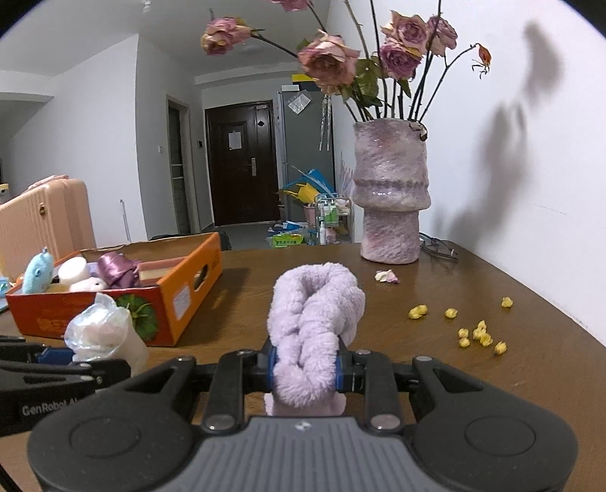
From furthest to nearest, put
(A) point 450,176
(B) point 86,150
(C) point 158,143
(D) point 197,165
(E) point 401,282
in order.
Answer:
1. (D) point 197,165
2. (C) point 158,143
3. (B) point 86,150
4. (A) point 450,176
5. (E) point 401,282

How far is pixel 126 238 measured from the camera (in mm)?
2607

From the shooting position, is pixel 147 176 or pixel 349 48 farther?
pixel 147 176

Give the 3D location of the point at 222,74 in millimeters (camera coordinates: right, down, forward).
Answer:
(-1337, -3274, 3652)

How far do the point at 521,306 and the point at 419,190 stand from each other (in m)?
0.240

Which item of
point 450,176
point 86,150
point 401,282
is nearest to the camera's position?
point 401,282

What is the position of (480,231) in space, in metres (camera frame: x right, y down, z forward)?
(0.360, -0.085, 0.490)

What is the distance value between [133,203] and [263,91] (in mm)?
2990

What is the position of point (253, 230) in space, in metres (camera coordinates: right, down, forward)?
(-0.807, -0.674, 4.394)

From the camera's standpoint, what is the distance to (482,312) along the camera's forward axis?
29.5 cm

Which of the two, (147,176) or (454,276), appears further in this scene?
(147,176)

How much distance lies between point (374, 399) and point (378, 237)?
420 mm

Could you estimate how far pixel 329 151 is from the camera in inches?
111.48

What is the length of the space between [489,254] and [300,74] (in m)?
3.157

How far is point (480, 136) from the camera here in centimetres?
42.6

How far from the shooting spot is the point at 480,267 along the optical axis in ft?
1.406

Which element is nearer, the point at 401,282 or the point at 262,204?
the point at 401,282

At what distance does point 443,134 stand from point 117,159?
298.5 cm

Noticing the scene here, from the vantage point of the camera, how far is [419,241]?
470 mm

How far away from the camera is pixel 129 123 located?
2.171 meters

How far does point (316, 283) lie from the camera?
15.7cm

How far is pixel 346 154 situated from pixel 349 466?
224.6 cm

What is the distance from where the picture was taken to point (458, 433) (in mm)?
47
